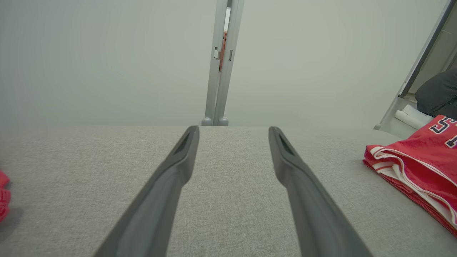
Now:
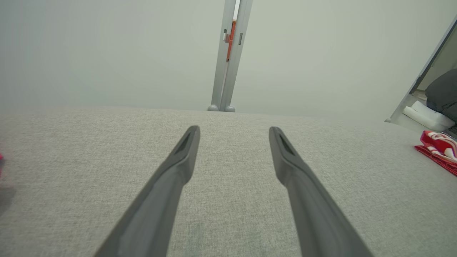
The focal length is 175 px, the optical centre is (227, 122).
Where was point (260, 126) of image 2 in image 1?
[248, 140]
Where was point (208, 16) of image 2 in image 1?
[199, 35]
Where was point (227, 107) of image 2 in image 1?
[221, 119]
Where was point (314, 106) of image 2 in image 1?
[304, 115]
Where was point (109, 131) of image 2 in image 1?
[107, 151]
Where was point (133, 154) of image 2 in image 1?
[129, 173]
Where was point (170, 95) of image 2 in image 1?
[164, 109]
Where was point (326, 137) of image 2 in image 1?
[310, 149]
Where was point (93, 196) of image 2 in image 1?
[93, 214]
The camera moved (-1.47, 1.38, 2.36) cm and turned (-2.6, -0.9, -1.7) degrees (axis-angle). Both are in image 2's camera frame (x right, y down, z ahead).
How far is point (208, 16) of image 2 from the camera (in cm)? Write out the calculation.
In image 1: (199, 35)
Lens distortion: small
Corrected for the turn = (199, 35) rotated by (2.6, 0.9, 1.7) degrees = (204, 24)
Parallax in y = 24 - 16 = 8 px, too small to triangulate
Depth by eye ≈ 50.5 cm
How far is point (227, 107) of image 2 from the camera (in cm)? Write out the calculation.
In image 1: (221, 119)
Lens distortion: small
Corrected for the turn = (221, 119) rotated by (2.6, 0.9, 1.7) degrees = (224, 111)
Parallax in y = 111 - 107 = 4 px, too small to triangulate
Depth by eye ≈ 68.1 cm
